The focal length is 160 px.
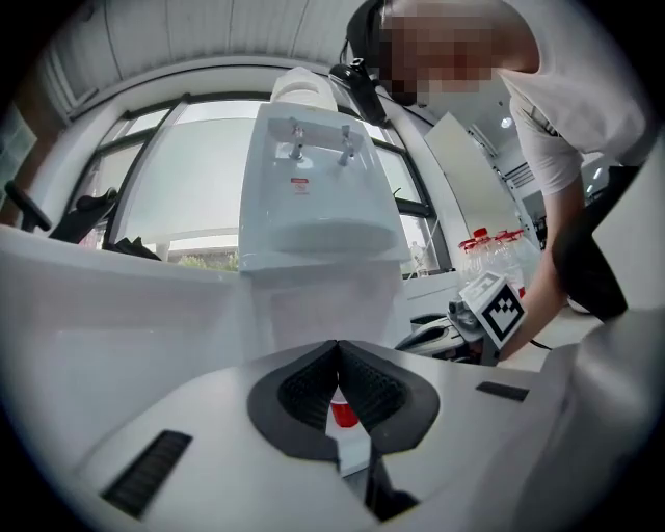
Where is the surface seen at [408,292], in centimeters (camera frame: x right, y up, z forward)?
(34.9, -12.6, 67.8)

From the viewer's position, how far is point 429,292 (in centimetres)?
74.2

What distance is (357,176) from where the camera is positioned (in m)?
0.328

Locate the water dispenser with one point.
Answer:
(311, 196)

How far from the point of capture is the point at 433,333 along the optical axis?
0.216 m

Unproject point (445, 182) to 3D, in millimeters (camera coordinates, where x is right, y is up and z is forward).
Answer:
(1079, 803, 1220)

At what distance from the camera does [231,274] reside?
17.3 cm

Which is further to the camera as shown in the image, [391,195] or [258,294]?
[391,195]

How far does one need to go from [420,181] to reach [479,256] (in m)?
1.355

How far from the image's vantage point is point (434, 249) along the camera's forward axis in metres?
1.409

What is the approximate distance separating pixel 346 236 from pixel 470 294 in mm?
207

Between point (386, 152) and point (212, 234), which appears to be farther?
point (386, 152)

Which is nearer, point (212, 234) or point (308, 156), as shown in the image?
point (308, 156)

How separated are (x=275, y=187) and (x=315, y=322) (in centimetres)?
24.5

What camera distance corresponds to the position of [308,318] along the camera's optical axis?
0.797 ft

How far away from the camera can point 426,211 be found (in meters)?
1.406

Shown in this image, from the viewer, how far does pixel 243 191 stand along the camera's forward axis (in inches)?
8.10

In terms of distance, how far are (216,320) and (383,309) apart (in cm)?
27.6
